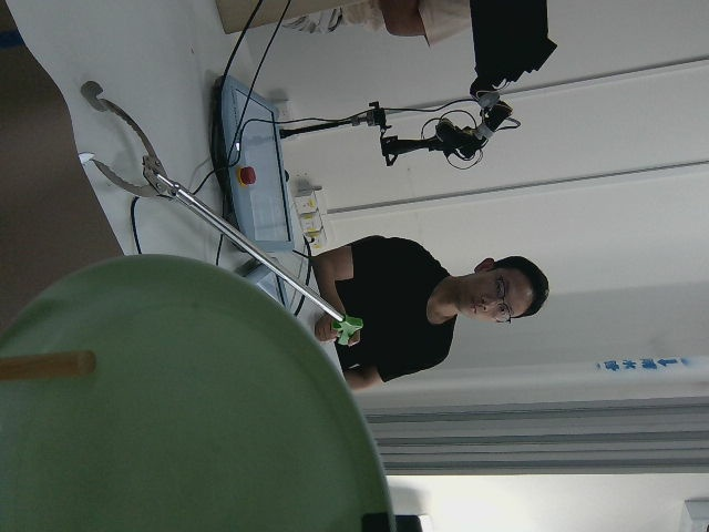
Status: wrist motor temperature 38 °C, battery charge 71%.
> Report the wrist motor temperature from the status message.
The wrist motor temperature is 38 °C.
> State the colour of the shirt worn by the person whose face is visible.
The shirt is black.
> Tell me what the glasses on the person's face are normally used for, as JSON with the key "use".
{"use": "correcting or improving eyesight"}
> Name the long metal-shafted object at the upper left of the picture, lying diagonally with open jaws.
A reacher grabber tool
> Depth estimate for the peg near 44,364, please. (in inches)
~7.7 inches.
